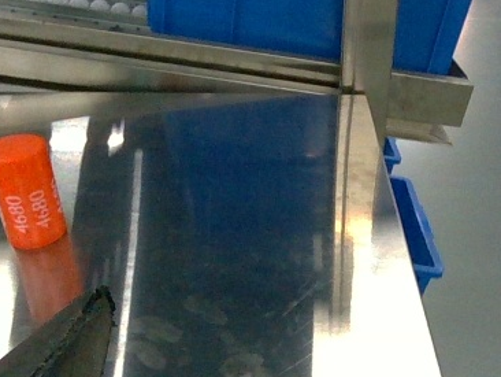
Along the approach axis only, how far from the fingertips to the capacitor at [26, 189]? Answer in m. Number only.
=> 0.279
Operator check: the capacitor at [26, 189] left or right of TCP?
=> left
